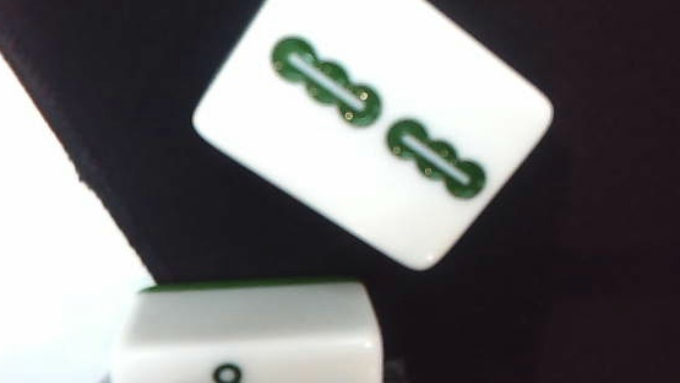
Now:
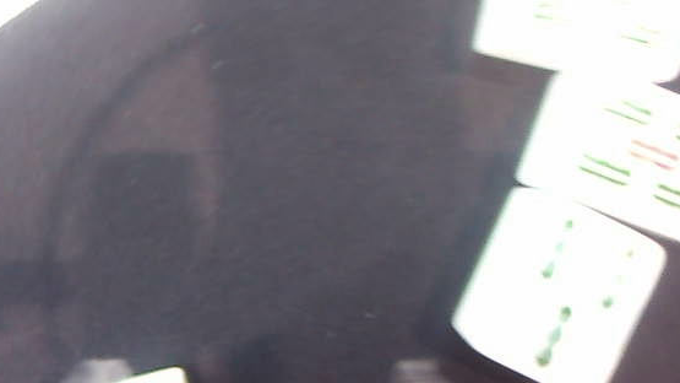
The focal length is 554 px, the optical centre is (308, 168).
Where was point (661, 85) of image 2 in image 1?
out of view
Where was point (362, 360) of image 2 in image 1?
out of view
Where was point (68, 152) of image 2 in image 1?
out of view
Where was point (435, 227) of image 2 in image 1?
out of view
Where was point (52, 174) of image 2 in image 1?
out of view
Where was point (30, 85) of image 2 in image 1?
out of view
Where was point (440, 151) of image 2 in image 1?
out of view
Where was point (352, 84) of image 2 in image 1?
out of view
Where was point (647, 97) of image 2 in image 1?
out of view
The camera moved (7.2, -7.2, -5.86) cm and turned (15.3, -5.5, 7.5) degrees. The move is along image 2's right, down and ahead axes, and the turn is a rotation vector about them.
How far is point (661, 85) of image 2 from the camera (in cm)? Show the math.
Match in image 1: out of view, so can't triangulate
Depth ≈ 13.7 cm
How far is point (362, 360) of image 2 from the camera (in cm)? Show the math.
Match in image 1: out of view, so can't triangulate
Depth ≈ 15.8 cm
